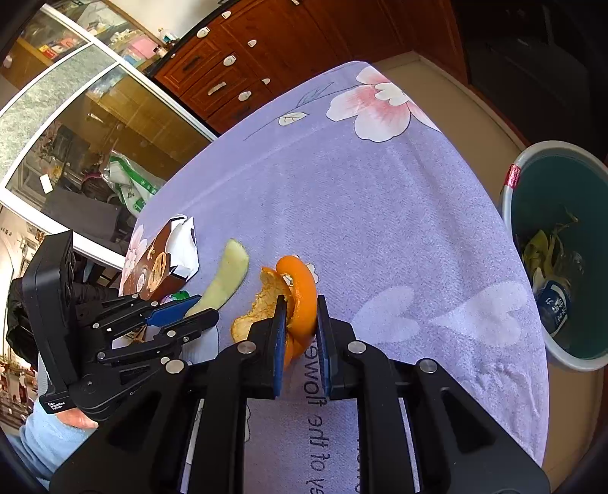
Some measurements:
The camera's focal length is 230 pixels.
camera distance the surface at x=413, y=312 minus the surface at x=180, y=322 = -4 cm
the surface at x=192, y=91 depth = 98 cm
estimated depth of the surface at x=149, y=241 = 37 cm
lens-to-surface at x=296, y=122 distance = 26 cm
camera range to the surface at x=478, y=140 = 57 cm
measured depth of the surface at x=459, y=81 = 61 cm
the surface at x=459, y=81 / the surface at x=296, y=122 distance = 91 cm
